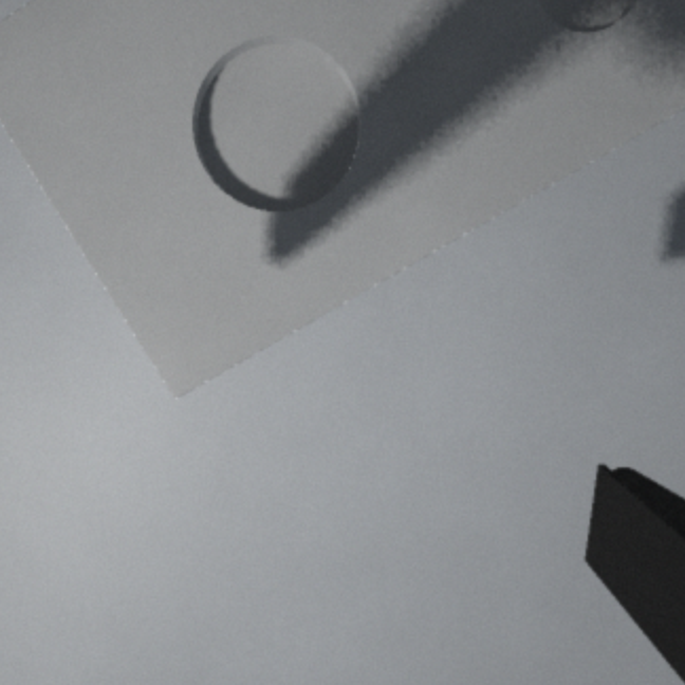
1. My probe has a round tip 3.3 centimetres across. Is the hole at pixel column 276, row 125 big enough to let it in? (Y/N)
Y
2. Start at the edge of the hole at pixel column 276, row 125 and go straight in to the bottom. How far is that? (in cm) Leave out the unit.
0.8
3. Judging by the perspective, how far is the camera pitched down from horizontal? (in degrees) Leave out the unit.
79
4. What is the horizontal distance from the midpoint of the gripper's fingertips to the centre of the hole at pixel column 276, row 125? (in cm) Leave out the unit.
7.5
